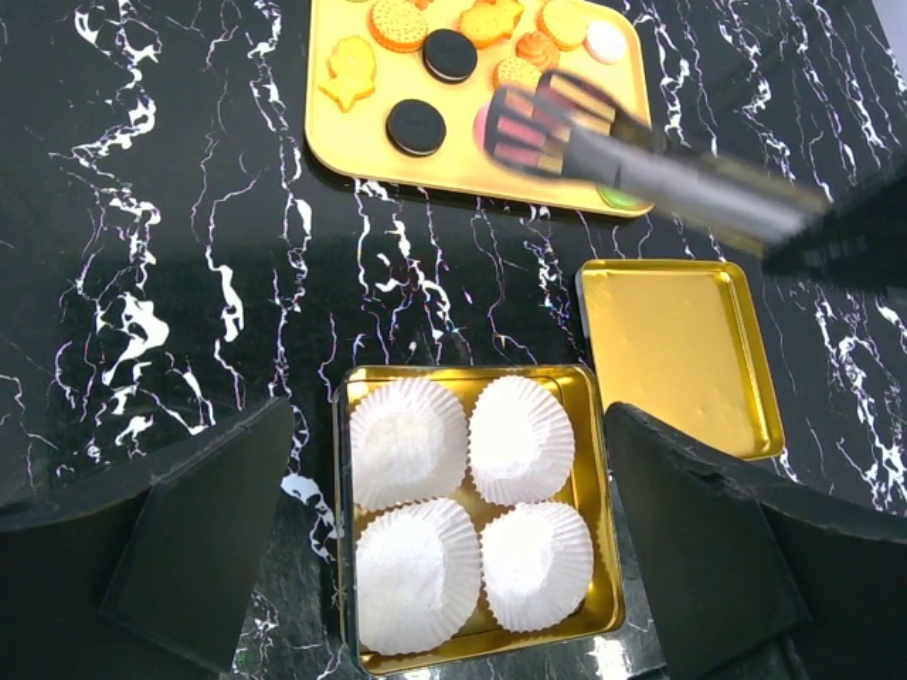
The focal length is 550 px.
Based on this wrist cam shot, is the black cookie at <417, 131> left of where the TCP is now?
yes
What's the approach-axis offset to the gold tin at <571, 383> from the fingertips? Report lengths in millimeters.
150 mm
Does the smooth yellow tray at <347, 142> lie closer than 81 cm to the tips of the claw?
yes
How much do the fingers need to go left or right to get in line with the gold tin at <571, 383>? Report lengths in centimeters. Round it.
right 8 cm
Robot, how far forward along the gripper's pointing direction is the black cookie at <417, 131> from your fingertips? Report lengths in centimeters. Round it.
32 cm
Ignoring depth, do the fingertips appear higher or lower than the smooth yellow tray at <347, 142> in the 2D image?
lower
